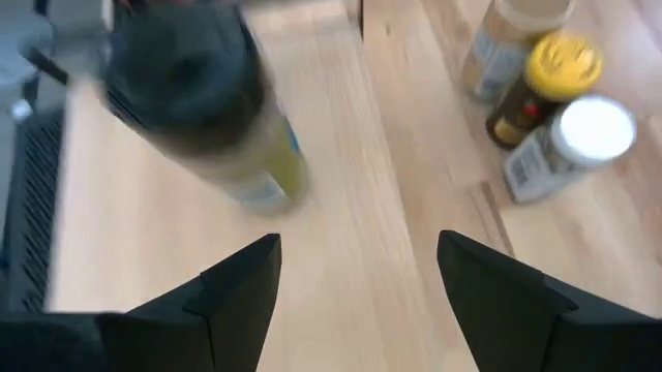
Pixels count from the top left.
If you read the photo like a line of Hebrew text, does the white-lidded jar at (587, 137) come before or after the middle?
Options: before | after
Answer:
before
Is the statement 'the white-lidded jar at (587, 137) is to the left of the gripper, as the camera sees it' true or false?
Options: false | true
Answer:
false
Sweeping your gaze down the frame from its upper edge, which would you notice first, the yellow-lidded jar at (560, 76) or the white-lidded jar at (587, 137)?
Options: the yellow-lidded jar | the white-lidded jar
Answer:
the yellow-lidded jar
